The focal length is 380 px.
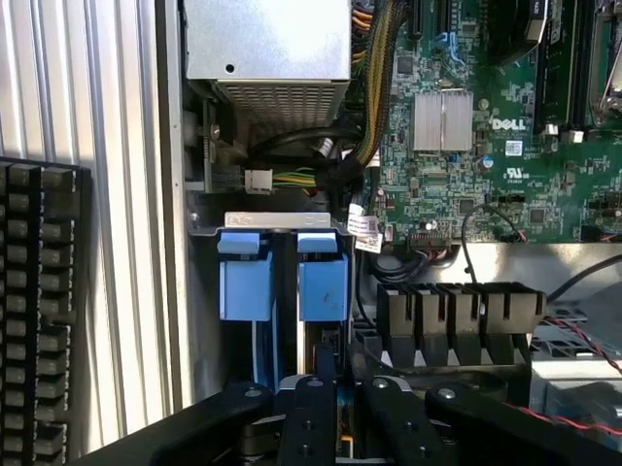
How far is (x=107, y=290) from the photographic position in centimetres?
32.8

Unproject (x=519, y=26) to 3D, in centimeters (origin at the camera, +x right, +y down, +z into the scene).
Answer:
(12.7, -12.8, 23.0)

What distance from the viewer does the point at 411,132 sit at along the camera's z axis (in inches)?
11.41

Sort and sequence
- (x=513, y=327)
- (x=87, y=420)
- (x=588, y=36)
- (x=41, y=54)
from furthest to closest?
1. (x=87, y=420)
2. (x=41, y=54)
3. (x=588, y=36)
4. (x=513, y=327)

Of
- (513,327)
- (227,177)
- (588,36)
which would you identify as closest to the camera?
(227,177)

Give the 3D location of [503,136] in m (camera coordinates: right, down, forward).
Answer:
(0.151, -0.079, 0.296)

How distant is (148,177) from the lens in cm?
31.8

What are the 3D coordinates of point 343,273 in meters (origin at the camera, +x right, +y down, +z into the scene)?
(0.014, 0.015, 0.165)

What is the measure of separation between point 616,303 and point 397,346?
0.16 m

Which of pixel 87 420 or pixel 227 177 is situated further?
pixel 87 420

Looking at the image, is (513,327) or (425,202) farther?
(425,202)

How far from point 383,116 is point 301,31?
0.09 meters

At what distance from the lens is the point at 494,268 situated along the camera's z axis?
32.1cm

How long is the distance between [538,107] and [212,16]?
10.17 inches

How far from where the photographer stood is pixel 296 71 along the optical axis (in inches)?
5.73

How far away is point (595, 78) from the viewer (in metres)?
0.29

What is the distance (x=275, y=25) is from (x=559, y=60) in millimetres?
236

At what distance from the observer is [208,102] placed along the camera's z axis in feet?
0.55

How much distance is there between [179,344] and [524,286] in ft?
0.71

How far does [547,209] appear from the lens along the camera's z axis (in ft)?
1.00

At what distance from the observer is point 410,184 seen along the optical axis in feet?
0.98

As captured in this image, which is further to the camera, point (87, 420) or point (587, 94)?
point (87, 420)

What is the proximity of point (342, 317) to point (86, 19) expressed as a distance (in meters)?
0.31
